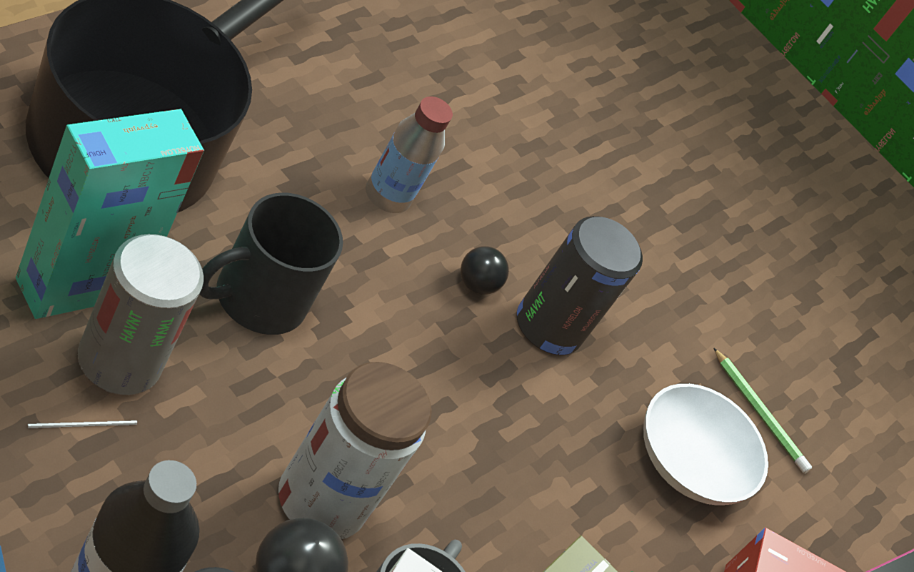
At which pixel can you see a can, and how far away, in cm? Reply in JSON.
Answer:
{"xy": [139, 314], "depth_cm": 119.6}

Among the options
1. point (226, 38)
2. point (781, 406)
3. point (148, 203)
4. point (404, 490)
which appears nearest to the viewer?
point (148, 203)

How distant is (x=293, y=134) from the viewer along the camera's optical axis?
59.75 inches

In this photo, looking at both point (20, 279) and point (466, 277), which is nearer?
point (20, 279)

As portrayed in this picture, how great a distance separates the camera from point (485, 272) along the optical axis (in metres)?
1.46

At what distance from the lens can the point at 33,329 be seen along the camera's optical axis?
1.28 meters

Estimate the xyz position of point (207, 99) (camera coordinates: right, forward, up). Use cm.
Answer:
(-21.8, 146.1, 16.3)

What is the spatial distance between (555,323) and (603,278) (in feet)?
0.24

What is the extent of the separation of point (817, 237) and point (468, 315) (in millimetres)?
453

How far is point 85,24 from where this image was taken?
4.612 feet

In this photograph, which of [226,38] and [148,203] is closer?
[148,203]

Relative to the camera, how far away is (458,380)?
1418 millimetres

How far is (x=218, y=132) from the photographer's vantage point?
1.45 meters

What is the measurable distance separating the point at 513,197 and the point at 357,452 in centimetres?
46.9

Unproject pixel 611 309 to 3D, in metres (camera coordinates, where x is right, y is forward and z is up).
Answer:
(0.142, 1.544, -0.021)

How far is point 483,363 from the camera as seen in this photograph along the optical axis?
144.1 cm

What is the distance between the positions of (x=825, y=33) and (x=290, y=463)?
0.90 m

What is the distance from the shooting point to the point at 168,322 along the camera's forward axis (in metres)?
1.21
